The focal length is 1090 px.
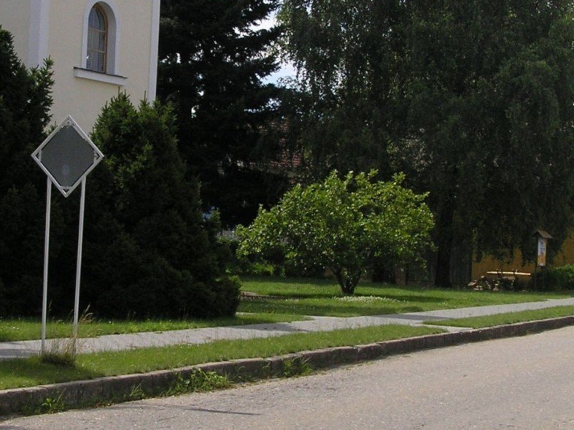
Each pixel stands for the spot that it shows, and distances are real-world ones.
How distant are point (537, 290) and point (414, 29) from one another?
34.1 ft

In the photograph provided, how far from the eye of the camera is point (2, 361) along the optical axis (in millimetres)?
11267

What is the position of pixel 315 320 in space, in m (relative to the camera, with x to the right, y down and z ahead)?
(0.48, 1.77, 18.49)

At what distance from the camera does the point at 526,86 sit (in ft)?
108

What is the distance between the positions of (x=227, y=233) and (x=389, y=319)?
22726mm

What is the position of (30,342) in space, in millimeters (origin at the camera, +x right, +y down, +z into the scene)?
(-3164, 1567, 13491)

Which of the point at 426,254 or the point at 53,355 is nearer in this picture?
the point at 53,355

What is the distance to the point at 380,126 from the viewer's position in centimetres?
3656

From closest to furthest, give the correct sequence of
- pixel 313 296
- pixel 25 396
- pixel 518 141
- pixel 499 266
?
1. pixel 25 396
2. pixel 313 296
3. pixel 518 141
4. pixel 499 266

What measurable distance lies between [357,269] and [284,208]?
225 cm

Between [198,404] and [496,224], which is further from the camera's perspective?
[496,224]

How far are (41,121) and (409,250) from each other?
10854 mm

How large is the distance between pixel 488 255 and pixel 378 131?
5705mm

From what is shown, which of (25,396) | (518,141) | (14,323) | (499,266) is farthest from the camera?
(499,266)

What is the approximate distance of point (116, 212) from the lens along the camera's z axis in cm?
1817

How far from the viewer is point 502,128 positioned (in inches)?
1342

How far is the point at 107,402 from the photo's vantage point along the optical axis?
410 inches

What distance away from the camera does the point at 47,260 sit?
11.7 metres

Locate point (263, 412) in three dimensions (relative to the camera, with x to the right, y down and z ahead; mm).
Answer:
(-212, 1782, 9946)

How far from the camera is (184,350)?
1302 cm

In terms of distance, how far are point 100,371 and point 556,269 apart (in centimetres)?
3293

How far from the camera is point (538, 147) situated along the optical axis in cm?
3402

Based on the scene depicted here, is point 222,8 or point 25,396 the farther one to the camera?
point 222,8
